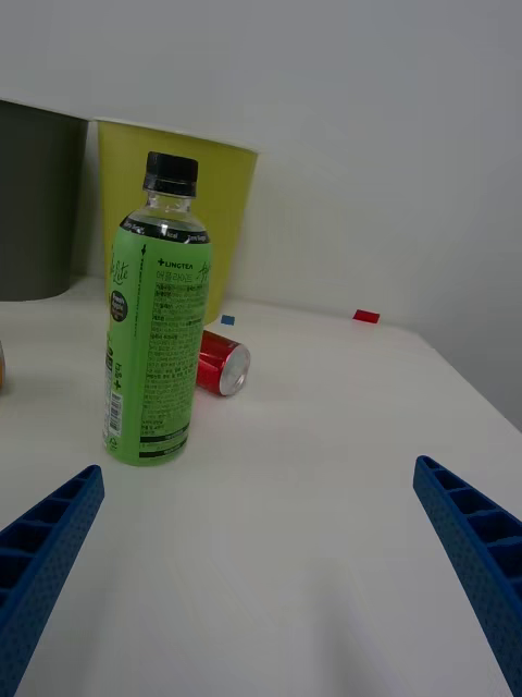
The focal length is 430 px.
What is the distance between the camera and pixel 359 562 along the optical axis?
26.4 cm

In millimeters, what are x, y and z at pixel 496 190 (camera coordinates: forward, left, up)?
(653, -366, 246)

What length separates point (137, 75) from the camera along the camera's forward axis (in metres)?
0.56

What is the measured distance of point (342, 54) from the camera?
57.1 cm

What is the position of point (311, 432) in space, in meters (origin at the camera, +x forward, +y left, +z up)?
(0.390, -0.048, -0.076)

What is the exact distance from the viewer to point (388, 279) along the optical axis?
717 millimetres

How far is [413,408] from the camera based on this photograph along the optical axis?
0.47 meters

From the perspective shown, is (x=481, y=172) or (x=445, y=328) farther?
(x=445, y=328)

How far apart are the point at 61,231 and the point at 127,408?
366 mm

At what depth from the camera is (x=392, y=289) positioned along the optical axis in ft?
2.38

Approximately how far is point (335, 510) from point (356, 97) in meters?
0.56

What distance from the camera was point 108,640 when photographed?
7.69 inches

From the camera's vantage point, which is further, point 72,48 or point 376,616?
point 72,48

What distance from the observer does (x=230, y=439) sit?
1.172ft

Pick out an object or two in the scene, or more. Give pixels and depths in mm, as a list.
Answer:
- gray bin [37, 202]: 498 mm
- light green bin [224, 206]: 511 mm
- red can [224, 362]: 395 mm
- green bottle [158, 328]: 260 mm

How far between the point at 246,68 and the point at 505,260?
50.2cm

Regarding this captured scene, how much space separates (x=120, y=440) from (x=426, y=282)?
595 mm

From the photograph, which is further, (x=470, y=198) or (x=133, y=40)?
(x=470, y=198)
